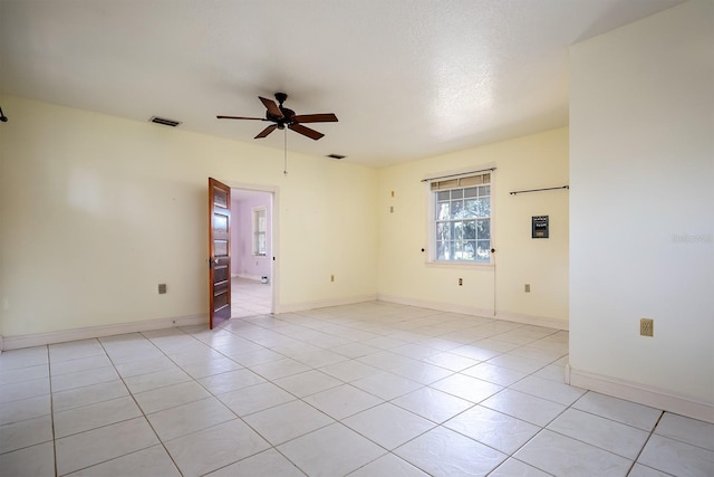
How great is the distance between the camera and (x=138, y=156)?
4527 millimetres

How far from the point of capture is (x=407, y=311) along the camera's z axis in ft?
19.6

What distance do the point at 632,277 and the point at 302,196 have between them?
187 inches

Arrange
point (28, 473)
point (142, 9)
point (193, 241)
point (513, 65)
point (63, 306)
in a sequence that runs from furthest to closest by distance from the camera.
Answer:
point (193, 241), point (63, 306), point (513, 65), point (142, 9), point (28, 473)

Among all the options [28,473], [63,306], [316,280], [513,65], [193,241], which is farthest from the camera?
[316,280]

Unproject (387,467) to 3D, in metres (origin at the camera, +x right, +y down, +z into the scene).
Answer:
(0.15, 1.15, 1.77)

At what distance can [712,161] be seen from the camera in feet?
7.27

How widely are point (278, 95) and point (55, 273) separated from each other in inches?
127

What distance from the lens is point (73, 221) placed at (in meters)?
4.07

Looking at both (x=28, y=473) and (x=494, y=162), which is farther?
(x=494, y=162)

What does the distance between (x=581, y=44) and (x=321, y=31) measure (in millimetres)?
2011

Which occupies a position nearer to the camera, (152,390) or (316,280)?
(152,390)

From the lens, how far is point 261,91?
3580 mm

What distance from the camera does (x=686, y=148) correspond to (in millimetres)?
2303

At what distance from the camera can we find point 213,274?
470 cm

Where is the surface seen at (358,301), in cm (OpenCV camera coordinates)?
(3, 122, 687)

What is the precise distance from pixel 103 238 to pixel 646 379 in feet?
18.0

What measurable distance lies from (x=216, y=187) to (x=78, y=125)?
163 centimetres

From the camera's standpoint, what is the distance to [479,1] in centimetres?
227

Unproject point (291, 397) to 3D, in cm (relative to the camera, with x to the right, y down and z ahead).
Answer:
(-48, 116, 258)

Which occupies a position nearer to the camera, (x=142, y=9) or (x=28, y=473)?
(x=28, y=473)

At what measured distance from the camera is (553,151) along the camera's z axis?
15.6 ft

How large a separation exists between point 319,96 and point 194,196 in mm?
2452
